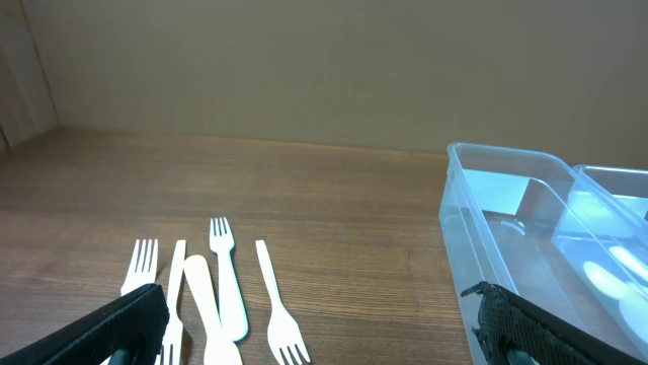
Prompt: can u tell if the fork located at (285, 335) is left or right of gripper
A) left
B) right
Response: A) left

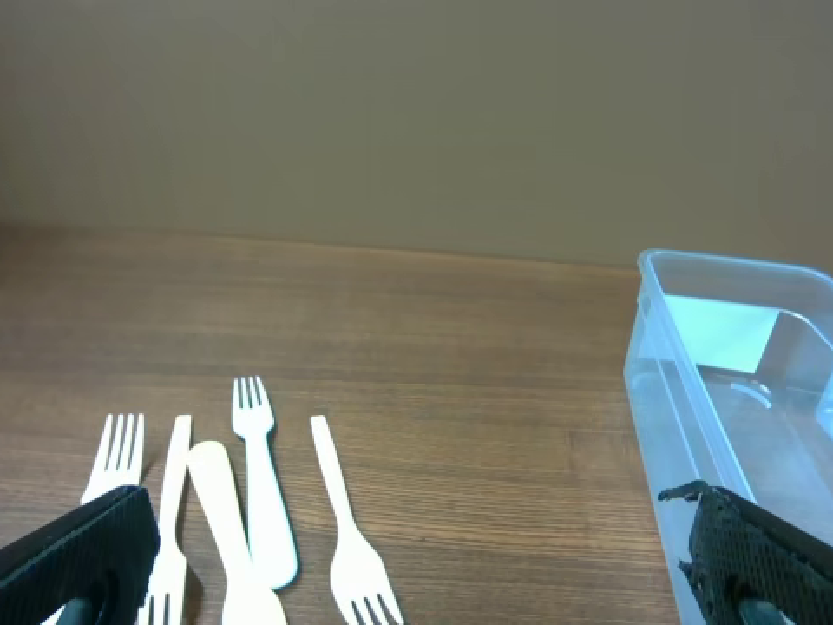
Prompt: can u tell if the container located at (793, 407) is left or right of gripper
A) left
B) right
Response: B) right

